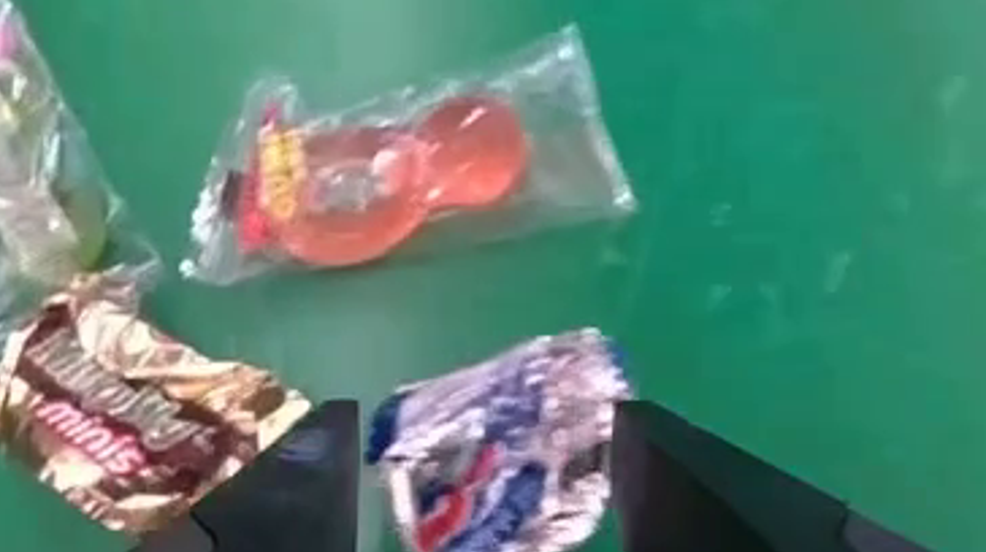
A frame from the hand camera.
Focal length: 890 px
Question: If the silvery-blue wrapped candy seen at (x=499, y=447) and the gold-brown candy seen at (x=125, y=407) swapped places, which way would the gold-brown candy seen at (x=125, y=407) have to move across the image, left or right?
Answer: right

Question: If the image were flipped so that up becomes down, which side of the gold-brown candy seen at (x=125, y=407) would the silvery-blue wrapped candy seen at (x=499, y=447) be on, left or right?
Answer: right

